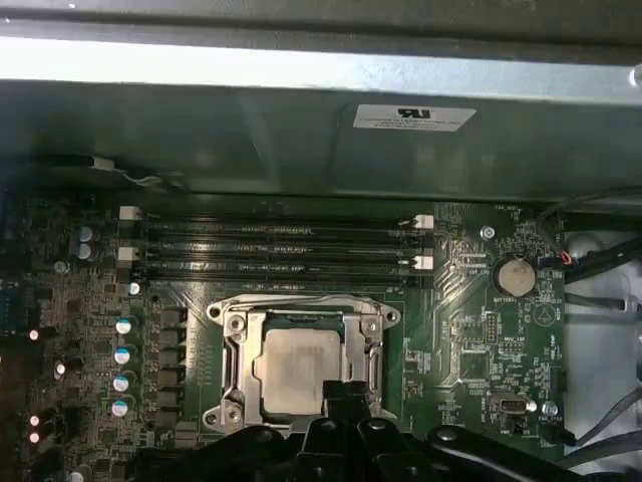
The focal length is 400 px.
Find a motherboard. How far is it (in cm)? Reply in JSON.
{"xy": [114, 377], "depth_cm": 20.6}
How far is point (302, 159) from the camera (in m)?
0.149
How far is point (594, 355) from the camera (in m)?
0.230
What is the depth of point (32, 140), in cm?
13.7
